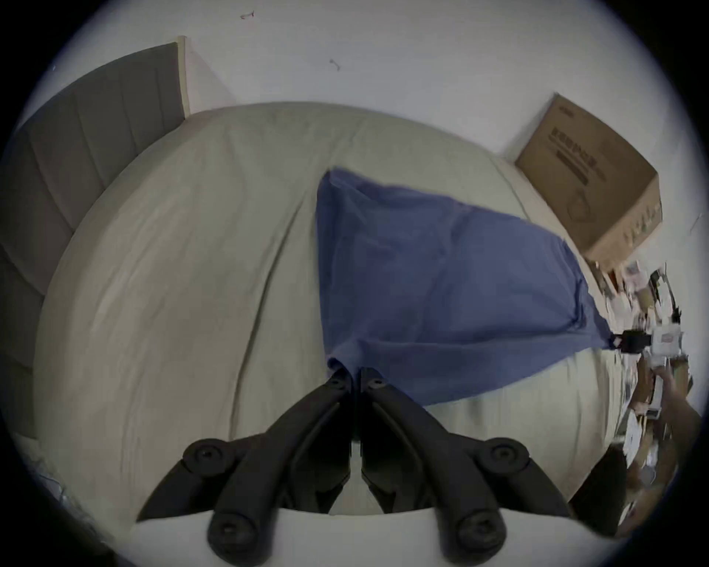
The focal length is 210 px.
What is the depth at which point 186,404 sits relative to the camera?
0.120 meters

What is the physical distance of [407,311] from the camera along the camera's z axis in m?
0.200

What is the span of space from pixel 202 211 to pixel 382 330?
27.0 cm

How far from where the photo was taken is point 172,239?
19.4 centimetres

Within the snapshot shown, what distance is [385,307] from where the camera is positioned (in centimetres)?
19.8

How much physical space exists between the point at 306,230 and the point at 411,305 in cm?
14.3

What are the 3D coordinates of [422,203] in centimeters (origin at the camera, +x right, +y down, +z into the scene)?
(10.1, -12.2, 29.0)

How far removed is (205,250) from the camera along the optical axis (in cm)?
19.6

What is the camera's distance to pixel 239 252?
20.2 cm

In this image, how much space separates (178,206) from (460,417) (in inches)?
17.11

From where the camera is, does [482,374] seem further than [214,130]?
No

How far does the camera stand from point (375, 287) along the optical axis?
0.679 feet

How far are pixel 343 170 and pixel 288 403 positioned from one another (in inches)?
12.75

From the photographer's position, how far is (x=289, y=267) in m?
0.204

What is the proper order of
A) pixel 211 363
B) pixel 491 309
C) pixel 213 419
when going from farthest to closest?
pixel 491 309, pixel 211 363, pixel 213 419

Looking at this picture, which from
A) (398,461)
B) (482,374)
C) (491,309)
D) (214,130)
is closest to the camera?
(398,461)

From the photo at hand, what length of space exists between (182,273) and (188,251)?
0.096ft

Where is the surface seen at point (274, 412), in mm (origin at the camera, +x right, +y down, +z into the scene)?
(-62, 100, 137)

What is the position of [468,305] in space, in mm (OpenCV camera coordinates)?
(130, 24, 218)

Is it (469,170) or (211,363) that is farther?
(469,170)

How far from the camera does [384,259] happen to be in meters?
0.227

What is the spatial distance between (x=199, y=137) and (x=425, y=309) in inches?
24.61

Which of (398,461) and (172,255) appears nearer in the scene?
(398,461)
